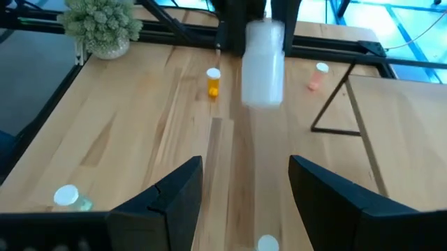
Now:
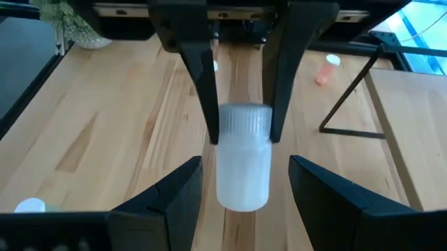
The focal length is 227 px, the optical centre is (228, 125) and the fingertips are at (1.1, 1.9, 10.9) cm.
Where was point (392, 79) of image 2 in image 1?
[367, 84]
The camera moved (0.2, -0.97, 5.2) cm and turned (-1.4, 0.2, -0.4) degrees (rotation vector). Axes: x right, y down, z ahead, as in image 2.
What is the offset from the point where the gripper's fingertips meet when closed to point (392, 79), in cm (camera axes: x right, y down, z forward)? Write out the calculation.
Same point in image 1: (367, 84)
Lens distortion: small
Corrected for the turn = (367, 84) rotated by (1.4, -0.2, 0.4) degrees = (367, 79)
Shift in x = 367 - 392 = -25 px
Pixels from centre = 367 - 228 = 139 px
Depth = (focal length * move right - pixels from centre * move ahead) / shift = (227 * 0.2 - 139 * 5.2) / (-25) = (45.4 - 722.8) / (-25) = -677.4 / (-25) = 27.1 cm
Right of the camera: about 19.8 cm
Down from the camera: about -5.6 cm
From the fingertips = (right, down, depth) - fingertips = (19.8, -5.6, 27.1) - (1.1, 1.9, 10.9) = (18.7, -7.5, 16.2) cm
Between the fingers? no
